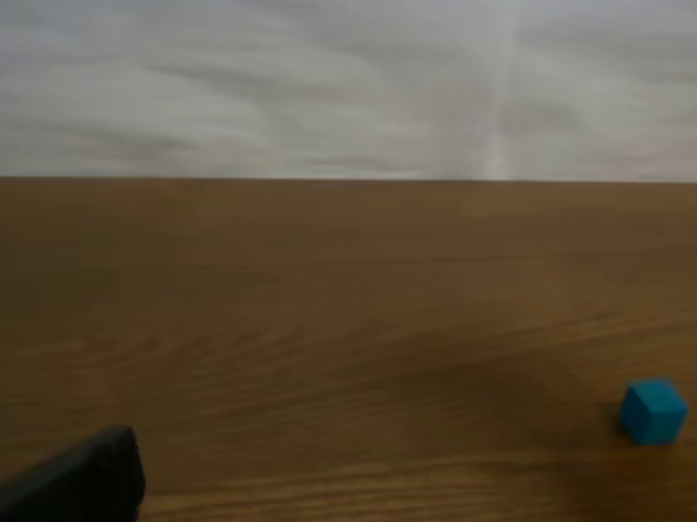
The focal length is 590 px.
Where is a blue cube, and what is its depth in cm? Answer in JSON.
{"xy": [654, 411], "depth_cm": 33.8}
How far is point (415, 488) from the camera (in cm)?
30.4
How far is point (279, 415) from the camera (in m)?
0.338
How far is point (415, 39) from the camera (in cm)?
58.9
